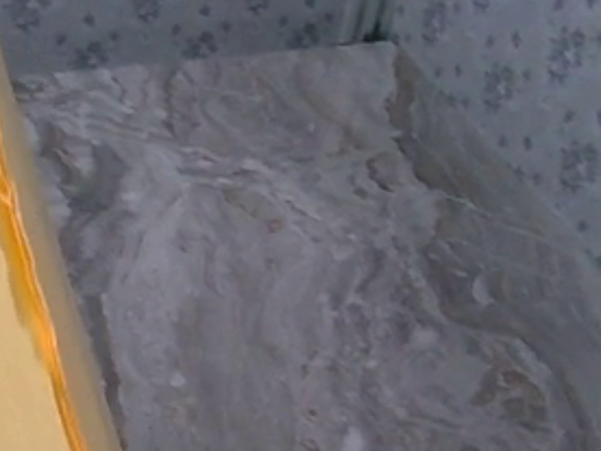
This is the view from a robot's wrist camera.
**Question:** What's the distance from my viewpoint to point (179, 421) in centimetres? No need to be exact. Number only.
**Answer:** 49

**Question:** Is point (188, 70) more in the foreground than point (447, 253)?
**Answer:** No.

**Question:** How much distance separates the camera from point (353, 430) in centimetres? No need to be exact. Number only.
**Answer:** 51

**Question:** Which object lies further away from the lens, point (580, 321) or point (336, 423)?
**Answer:** point (580, 321)

**Question:** Distance between point (336, 423) and point (179, 421) please
(in centimetres) No need to be exact. Number only.
**Answer:** 10

**Question:** distance from camera to point (419, 303) in centimetres? No need to be exact. Number only.
**Answer:** 60

**Question:** What is the Euclidean distance between point (419, 303) and point (447, 253) in centimetres? No need to be exact. Number only.
**Answer:** 6

**Question:** how far apart point (580, 321) and point (353, 430)
(in centimetres) No need to be exact. Number only.
**Answer:** 21

